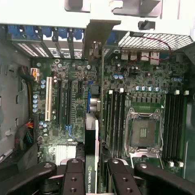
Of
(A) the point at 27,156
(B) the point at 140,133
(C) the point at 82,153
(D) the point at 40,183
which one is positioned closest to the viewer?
(D) the point at 40,183

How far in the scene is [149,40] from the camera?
24.5 cm

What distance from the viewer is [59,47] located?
9.57 inches

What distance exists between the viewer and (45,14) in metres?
0.169

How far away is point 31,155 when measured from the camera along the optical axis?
261 mm

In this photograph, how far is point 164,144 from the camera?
0.343 meters

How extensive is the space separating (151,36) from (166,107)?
0.176 m

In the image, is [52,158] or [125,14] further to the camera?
[125,14]

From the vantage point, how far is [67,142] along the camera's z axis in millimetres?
322

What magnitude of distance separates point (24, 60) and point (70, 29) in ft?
0.409

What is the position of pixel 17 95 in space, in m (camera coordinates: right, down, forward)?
(-0.134, -0.003, 0.259)

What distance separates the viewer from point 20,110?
26.9 centimetres

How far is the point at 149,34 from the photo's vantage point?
0.610 feet

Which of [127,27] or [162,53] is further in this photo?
[162,53]

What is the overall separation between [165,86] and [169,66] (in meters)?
0.044

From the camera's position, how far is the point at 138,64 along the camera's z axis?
335 millimetres

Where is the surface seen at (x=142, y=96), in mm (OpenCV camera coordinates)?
(92, -1, 339)

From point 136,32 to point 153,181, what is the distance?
0.151 m

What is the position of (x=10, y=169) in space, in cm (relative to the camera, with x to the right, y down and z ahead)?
(-11.2, 9.4, 19.6)

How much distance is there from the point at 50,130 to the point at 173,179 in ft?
0.877

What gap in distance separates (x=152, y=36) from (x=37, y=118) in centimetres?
24.5

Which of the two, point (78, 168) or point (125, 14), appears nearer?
point (78, 168)

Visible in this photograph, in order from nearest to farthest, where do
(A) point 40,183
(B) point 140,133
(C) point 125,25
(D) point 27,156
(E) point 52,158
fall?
(A) point 40,183
(C) point 125,25
(D) point 27,156
(E) point 52,158
(B) point 140,133
